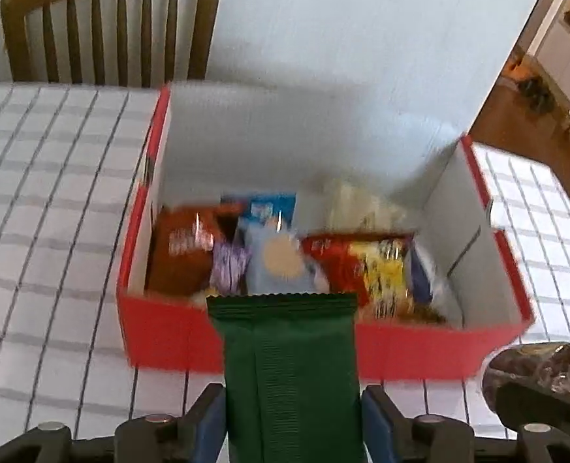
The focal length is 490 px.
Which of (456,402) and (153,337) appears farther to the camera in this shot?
(456,402)

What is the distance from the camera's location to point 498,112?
230.1 cm

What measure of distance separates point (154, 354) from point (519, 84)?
2.779m

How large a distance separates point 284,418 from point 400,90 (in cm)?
131.3

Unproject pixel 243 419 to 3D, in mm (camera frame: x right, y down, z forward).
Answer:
(-13, 58, 142)

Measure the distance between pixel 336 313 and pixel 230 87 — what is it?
29.4 cm

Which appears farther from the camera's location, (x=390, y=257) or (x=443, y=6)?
(x=443, y=6)

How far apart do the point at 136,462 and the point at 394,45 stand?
1288 millimetres

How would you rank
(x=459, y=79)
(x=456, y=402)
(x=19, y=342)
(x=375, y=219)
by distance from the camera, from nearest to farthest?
1. (x=19, y=342)
2. (x=456, y=402)
3. (x=375, y=219)
4. (x=459, y=79)

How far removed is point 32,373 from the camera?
0.321 m

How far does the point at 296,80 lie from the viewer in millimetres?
1286

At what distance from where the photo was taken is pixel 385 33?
1.178m

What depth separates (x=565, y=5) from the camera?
2.448 meters

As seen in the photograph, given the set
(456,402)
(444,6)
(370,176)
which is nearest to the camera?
(456,402)

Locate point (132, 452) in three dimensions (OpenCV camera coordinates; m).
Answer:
(-0.029, 0.041, 0.081)

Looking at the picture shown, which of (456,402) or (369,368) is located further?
(456,402)

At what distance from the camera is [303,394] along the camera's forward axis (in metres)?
0.147

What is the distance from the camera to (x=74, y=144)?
0.481 m

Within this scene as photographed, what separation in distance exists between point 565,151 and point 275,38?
178.9cm

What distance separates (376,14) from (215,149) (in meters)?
0.886

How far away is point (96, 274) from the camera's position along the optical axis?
38.9 centimetres

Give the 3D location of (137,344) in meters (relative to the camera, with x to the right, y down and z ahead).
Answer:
(-0.099, 0.074, 0.310)

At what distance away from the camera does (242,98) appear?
0.411 metres
